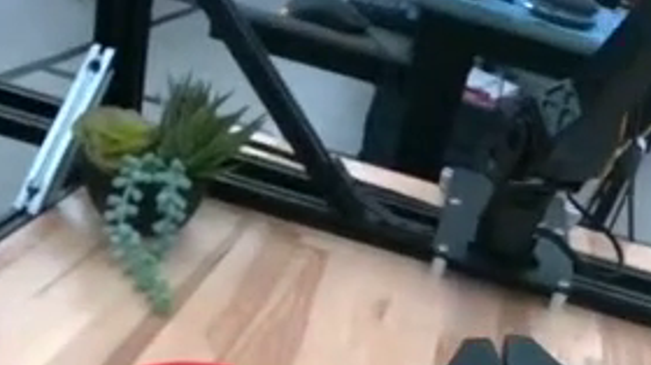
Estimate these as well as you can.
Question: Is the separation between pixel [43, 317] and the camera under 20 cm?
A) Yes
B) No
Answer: B

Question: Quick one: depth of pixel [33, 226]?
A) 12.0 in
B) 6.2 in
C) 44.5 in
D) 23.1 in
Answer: D

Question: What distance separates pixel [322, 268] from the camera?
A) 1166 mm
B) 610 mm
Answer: B

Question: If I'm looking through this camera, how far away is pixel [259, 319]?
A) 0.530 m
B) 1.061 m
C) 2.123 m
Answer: A

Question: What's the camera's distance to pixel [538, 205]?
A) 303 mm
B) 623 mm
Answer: B

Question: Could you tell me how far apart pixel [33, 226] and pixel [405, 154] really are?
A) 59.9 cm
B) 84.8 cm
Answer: A

